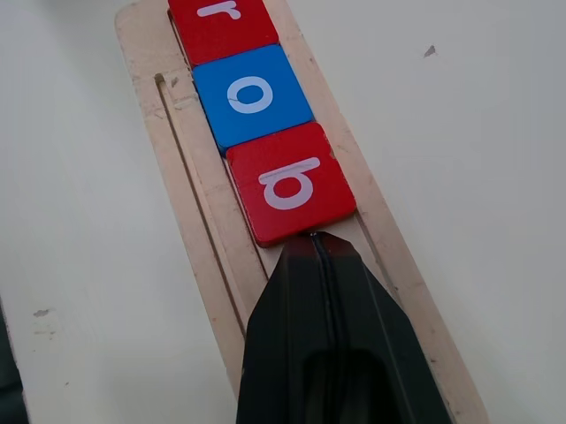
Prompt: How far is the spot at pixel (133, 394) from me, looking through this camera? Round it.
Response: It's roughly 10 cm from the lens.

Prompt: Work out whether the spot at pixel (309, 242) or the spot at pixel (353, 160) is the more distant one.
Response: It's the spot at pixel (353, 160).

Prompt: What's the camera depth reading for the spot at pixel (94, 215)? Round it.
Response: Looks like 12 cm.

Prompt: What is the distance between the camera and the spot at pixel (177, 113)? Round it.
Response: I'd estimate 11 cm.

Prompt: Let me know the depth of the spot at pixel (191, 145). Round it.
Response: Depth: 11 cm.

